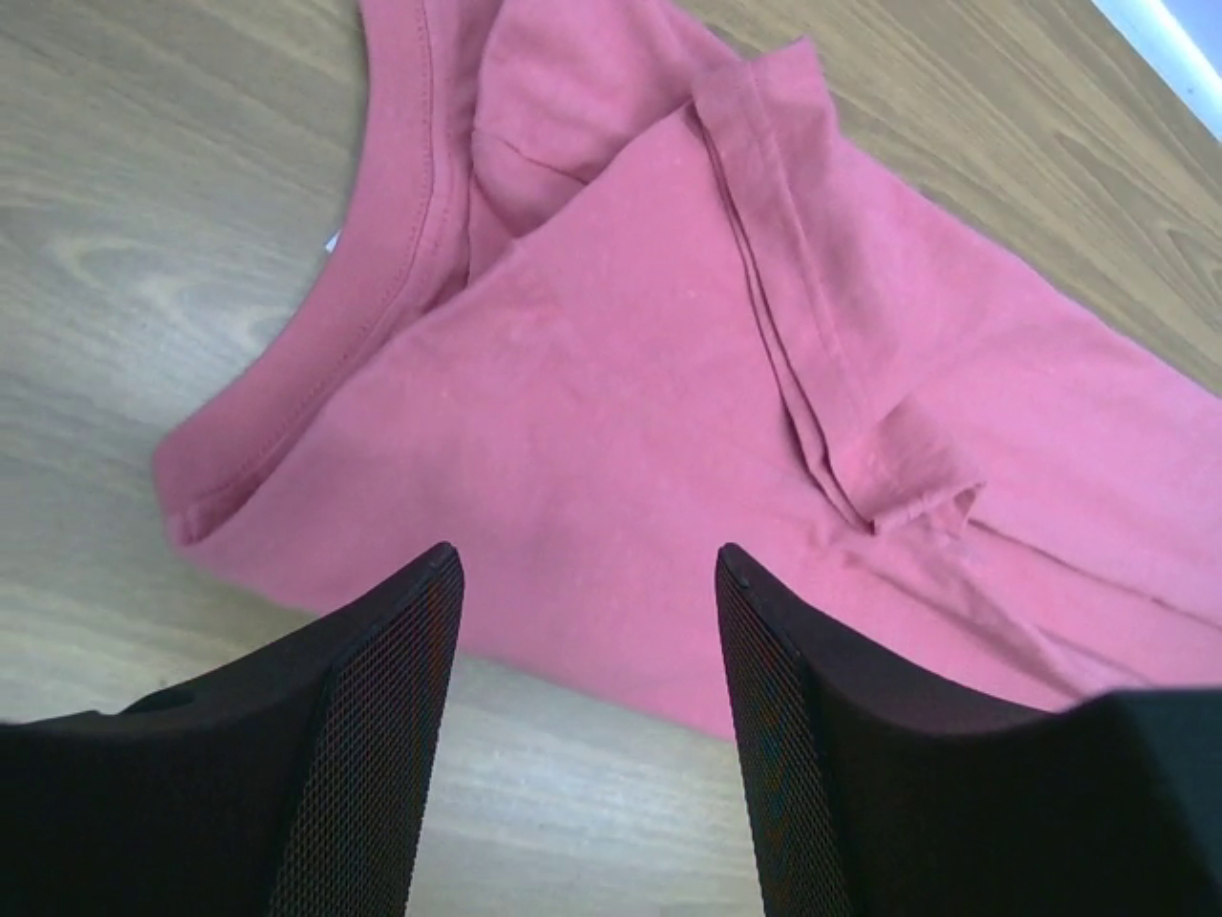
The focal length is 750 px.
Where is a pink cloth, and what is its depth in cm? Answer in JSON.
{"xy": [631, 323], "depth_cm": 26.3}
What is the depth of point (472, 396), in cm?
24.2
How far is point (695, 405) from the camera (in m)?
0.28
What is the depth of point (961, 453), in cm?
29.4
